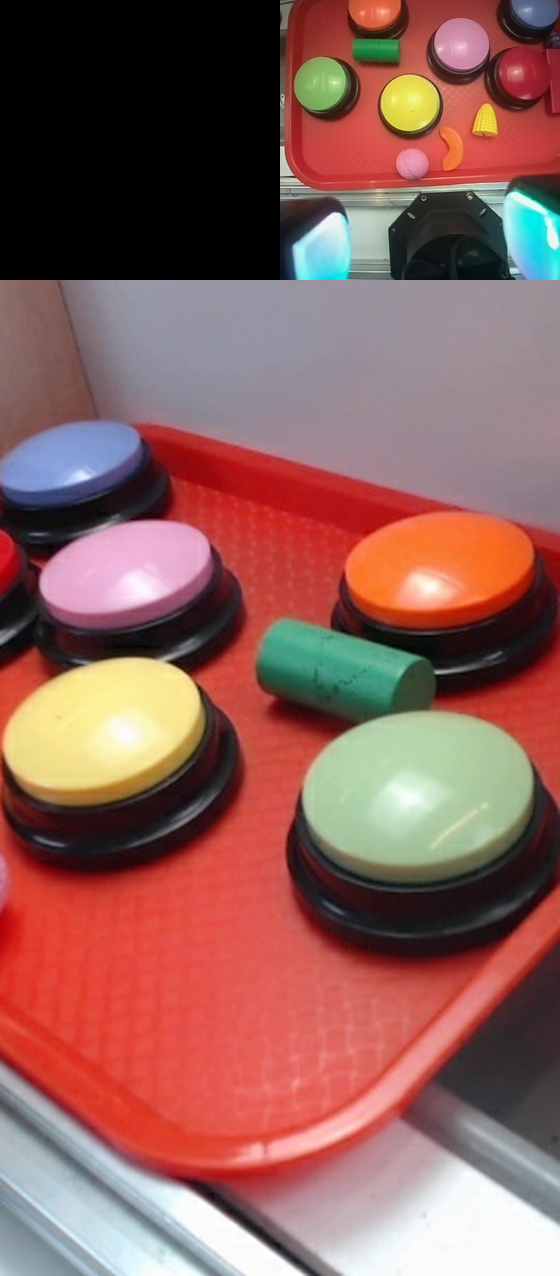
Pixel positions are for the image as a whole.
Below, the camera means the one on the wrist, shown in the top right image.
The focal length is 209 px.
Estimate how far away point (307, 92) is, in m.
0.266
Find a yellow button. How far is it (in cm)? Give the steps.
Pixel: (409, 103)
Endpoints: (378, 106), (441, 106)
Size in the image = 441 - 378 = 63 px
Actual size ≈ 8.2 cm
Depth = focal length * actual size / size in the image = 209 * 8.2 / 63 = 27.2 cm
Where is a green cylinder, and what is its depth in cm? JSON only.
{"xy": [376, 51], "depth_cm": 27.5}
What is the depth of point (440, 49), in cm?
26.3
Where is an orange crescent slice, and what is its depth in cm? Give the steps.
Pixel: (452, 148)
Endpoints: (450, 127), (453, 169)
Size in the image = sqrt((453 - 450)^2 + (169 - 127)^2) = 42 px
Actual size ≈ 5.6 cm
Depth = focal length * actual size / size in the image = 209 * 5.6 / 42 = 27.9 cm
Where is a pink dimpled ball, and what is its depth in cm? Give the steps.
Pixel: (412, 164)
Endpoints: (395, 163), (429, 163)
Size in the image = 429 - 395 = 34 px
Actual size ≈ 4.2 cm
Depth = focal length * actual size / size in the image = 209 * 4.2 / 34 = 25.8 cm
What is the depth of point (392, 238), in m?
0.262
